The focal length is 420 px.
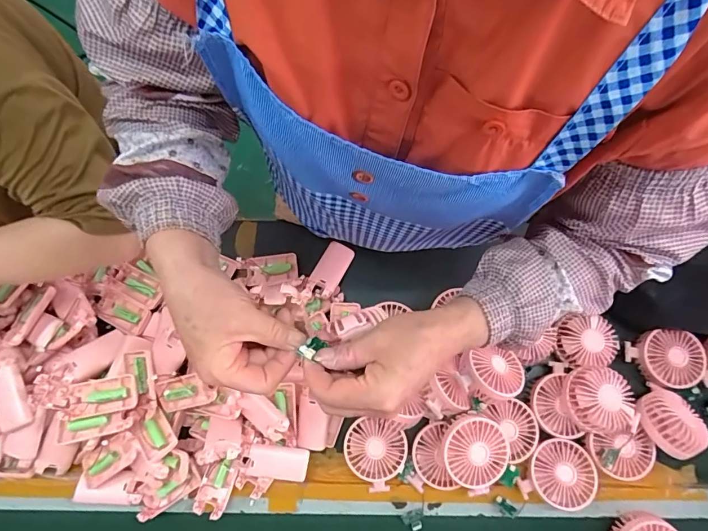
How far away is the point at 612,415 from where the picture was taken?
0.550m

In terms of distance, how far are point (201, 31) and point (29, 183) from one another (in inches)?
13.69

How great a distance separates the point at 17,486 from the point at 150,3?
0.713 m

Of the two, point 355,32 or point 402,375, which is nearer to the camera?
point 355,32

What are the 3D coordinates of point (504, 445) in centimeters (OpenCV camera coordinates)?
(19.9, 23.5, 54.4)

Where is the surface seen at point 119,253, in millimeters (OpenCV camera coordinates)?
(-305, -15, 565)

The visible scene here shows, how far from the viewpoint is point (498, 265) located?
0.344 meters

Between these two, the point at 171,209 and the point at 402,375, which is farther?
the point at 171,209

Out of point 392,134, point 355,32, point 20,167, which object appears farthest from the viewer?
point 20,167

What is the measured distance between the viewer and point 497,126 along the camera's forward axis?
9.11 inches

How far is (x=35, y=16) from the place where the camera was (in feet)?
1.797

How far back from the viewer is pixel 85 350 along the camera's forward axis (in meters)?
0.607

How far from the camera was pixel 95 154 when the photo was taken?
511 millimetres

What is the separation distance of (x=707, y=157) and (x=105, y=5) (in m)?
0.406

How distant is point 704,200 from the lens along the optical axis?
0.281m

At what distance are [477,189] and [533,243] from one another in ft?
0.364

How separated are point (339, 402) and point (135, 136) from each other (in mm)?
260

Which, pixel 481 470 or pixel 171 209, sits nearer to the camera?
pixel 171 209

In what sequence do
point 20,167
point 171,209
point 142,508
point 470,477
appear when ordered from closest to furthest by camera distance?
1. point 171,209
2. point 20,167
3. point 470,477
4. point 142,508

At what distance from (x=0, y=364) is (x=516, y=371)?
70.8 centimetres

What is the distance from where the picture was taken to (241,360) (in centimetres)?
30.8

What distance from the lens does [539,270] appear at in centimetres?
33.9

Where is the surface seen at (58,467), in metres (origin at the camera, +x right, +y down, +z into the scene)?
(-0.419, 0.287, 0.619)
